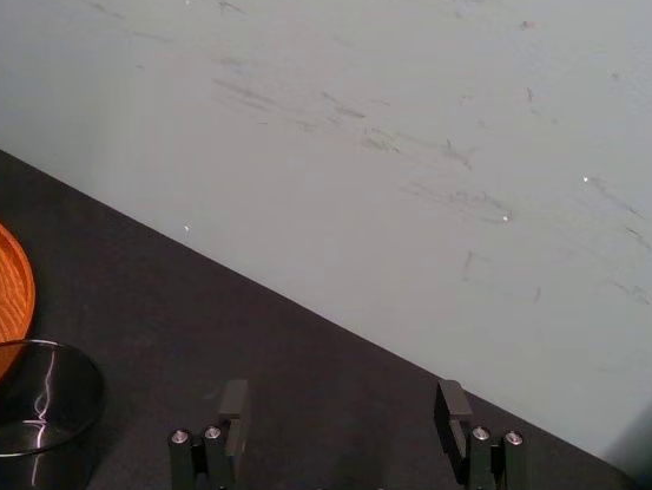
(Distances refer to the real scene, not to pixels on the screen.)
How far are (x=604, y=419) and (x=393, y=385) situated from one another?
203 millimetres

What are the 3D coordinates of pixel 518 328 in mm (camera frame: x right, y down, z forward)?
(174, 76, 418)

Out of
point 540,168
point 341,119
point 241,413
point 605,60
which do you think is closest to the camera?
point 241,413

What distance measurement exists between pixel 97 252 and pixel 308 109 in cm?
22.9

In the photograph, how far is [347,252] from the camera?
446mm

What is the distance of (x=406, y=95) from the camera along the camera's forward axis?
0.38 meters

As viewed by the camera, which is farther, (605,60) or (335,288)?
(335,288)

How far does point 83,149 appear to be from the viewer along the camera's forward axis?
0.49m

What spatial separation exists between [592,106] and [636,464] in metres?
0.33

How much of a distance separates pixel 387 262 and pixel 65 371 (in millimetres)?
279

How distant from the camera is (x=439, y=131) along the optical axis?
0.38m

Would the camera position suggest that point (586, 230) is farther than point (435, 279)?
No

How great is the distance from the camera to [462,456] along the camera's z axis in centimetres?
14.6

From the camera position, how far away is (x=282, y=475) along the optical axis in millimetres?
288

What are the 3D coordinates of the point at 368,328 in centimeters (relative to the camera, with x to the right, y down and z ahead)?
(4.2, 8.4, 46.4)

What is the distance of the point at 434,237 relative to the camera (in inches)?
16.22

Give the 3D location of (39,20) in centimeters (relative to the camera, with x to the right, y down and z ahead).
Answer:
(-27.9, -21.9, 45.4)

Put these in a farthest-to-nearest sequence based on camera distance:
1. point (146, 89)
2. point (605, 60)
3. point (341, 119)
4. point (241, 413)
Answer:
point (146, 89), point (341, 119), point (605, 60), point (241, 413)

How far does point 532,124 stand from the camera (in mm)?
356

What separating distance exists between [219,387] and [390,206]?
0.687 ft

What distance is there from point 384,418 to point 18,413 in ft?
0.81

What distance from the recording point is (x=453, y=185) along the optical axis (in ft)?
1.28

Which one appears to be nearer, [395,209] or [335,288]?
[395,209]
